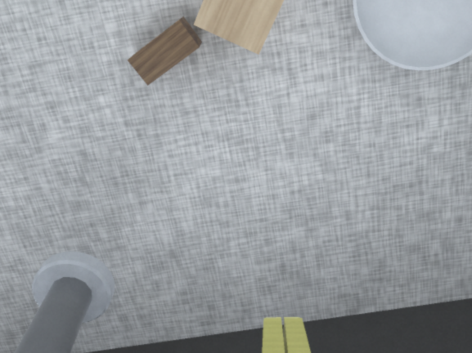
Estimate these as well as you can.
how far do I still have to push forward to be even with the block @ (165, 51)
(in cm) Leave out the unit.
30.9
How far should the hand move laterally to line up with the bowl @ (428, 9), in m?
right by 0.158
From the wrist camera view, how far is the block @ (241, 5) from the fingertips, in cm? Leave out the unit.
29.2
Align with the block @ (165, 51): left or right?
left
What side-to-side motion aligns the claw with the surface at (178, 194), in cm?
left by 8.3
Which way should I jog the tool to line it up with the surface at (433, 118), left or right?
right
